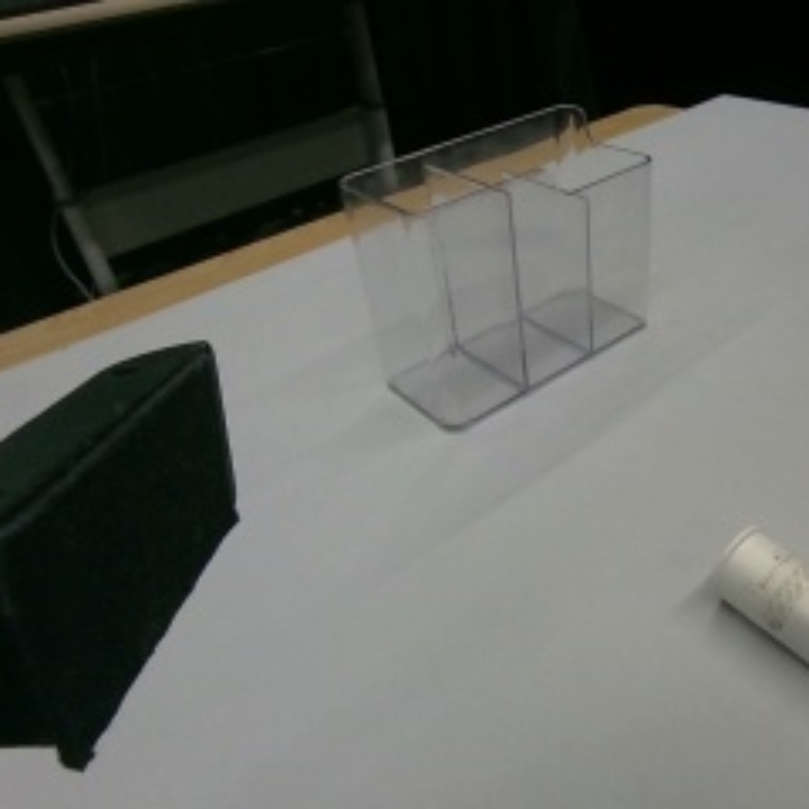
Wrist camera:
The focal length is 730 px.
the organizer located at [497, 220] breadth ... 0.13 m.
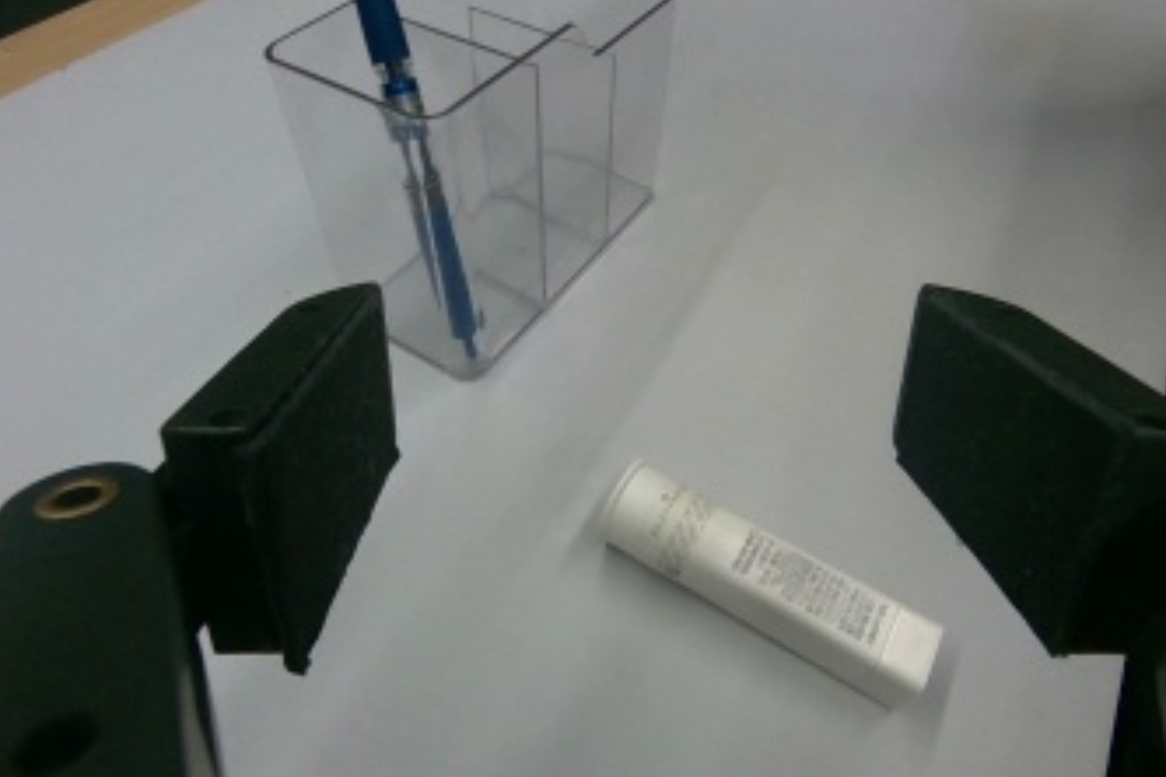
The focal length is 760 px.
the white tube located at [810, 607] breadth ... 0.02 m.
